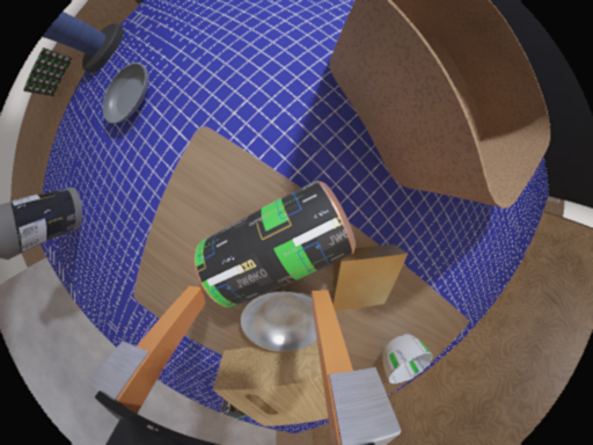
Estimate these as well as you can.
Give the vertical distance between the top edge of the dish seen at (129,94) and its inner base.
around 0.6 in
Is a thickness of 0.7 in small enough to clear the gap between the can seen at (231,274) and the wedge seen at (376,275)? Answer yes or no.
no
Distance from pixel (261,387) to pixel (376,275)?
around 7.1 in
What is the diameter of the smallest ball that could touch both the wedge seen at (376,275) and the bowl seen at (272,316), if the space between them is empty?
around 0.7 in
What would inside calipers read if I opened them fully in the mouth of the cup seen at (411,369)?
around 2.9 in
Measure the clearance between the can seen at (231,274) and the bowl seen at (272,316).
around 0.3 in
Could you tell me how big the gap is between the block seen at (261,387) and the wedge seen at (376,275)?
around 1.4 in
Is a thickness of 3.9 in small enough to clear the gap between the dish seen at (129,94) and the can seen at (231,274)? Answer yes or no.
yes
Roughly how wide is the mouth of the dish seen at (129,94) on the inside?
around 3.0 in
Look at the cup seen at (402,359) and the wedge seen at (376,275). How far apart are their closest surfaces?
around 3.4 in
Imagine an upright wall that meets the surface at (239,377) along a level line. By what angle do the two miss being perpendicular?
around 90 degrees
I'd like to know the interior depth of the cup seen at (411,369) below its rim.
around 1.8 in
